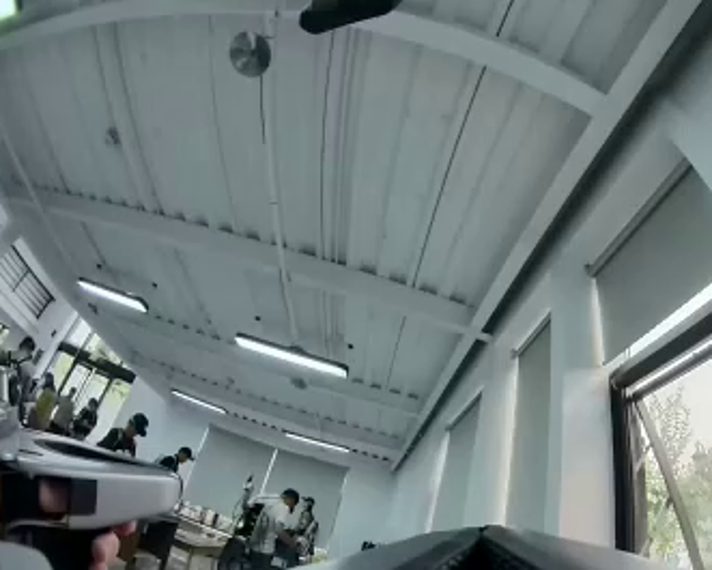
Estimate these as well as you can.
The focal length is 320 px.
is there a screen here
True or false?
True
